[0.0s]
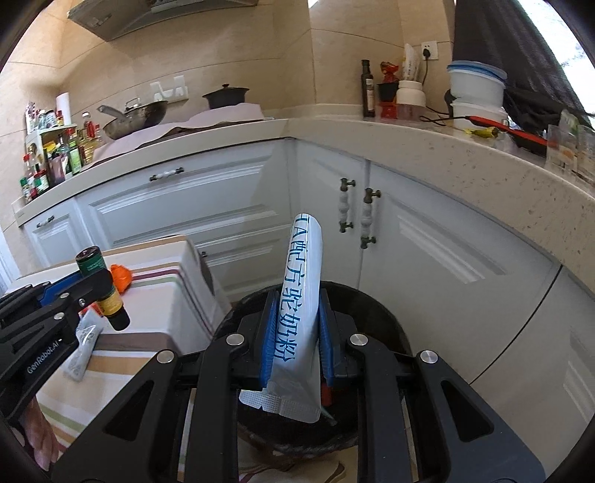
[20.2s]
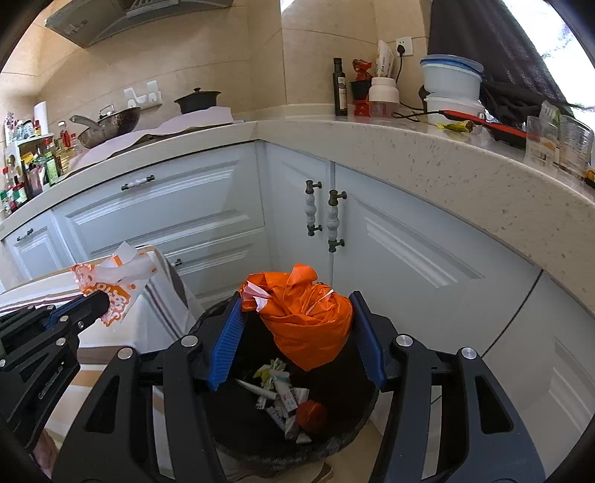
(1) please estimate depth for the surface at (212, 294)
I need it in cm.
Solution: The z-distance from the camera to the surface at (212, 294) is 87.7 cm.
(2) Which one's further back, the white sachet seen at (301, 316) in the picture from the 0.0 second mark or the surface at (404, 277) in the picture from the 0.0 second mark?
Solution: Depth comparison of the white sachet seen at (301, 316) in the picture from the 0.0 second mark and the surface at (404, 277) in the picture from the 0.0 second mark: the farther is the surface at (404, 277) in the picture from the 0.0 second mark.
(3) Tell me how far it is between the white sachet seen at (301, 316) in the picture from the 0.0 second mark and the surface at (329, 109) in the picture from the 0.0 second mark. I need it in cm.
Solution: From the white sachet seen at (301, 316) in the picture from the 0.0 second mark to the surface at (329, 109) in the picture from the 0.0 second mark it is 81.2 cm.
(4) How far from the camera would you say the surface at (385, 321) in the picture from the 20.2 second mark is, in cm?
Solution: In camera coordinates, the surface at (385, 321) in the picture from the 20.2 second mark has a depth of 8.7 cm.
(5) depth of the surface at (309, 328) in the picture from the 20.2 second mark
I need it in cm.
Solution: The distance between the lens and the surface at (309, 328) in the picture from the 20.2 second mark is 8.9 cm.
